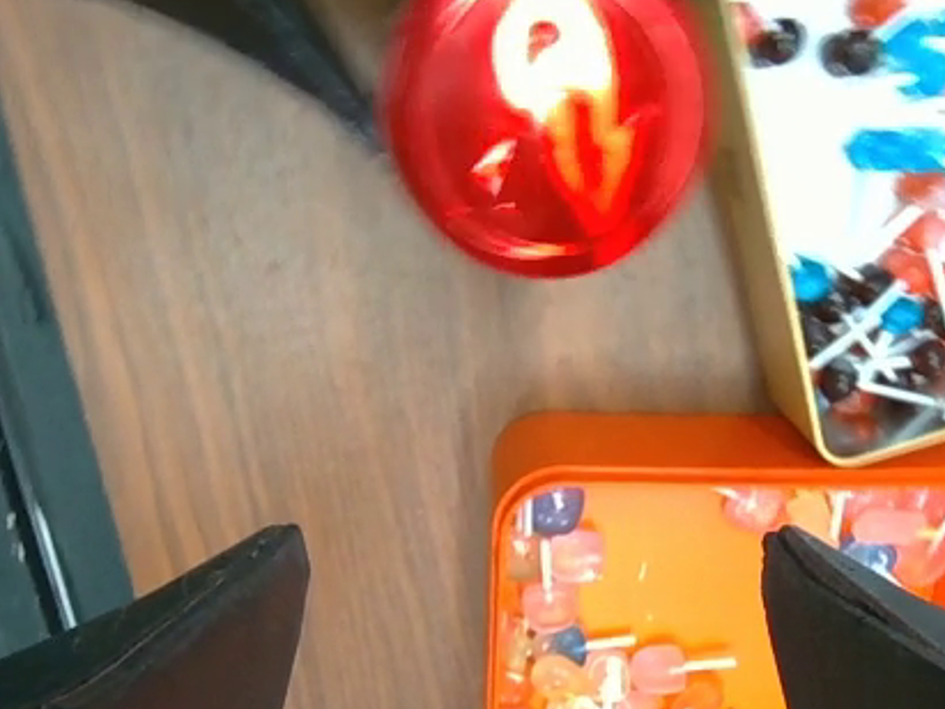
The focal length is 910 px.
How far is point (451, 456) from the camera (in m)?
0.337
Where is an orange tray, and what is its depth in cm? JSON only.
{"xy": [681, 581], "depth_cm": 35.8}
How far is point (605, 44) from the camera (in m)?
0.162
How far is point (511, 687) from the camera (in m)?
0.363
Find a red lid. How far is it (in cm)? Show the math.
Position in the image: (548, 97)
Endpoints: (385, 104), (707, 104)
Apparent span = 707 − 385 = 322 px
Real span ≈ 5.9 cm
Distance from the camera = focal length × real span ÷ apparent span = 910 × 5.9 ÷ 322 = 16.7 cm
